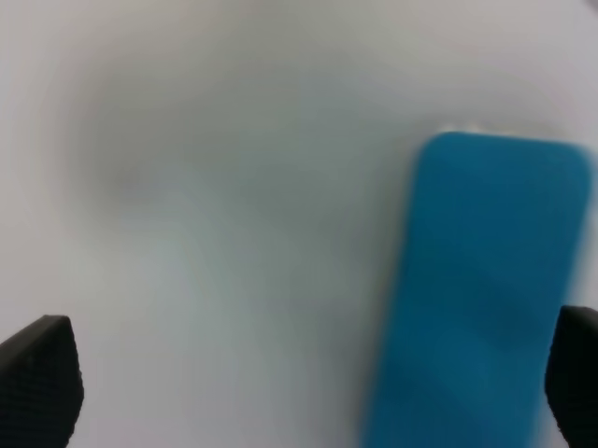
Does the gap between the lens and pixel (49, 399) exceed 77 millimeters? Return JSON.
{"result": true}

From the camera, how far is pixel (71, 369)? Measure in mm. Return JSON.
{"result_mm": 117}

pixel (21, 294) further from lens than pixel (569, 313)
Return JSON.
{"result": true}

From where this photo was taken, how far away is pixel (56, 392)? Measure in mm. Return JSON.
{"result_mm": 109}

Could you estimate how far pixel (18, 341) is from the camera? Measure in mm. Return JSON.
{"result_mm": 104}

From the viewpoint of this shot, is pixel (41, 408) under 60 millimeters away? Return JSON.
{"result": false}

